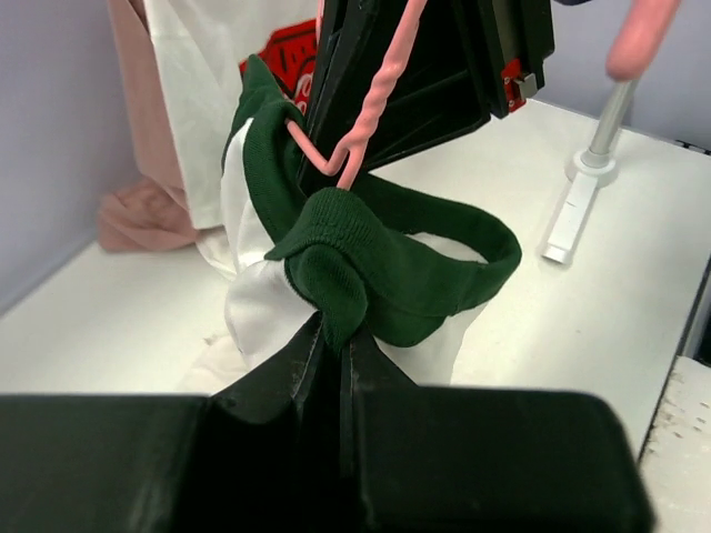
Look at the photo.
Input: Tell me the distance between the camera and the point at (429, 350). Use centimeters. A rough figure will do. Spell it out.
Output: Nineteen centimetres
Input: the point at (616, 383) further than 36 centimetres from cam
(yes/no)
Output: Yes
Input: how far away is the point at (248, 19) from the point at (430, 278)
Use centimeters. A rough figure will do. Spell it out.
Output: Forty-seven centimetres
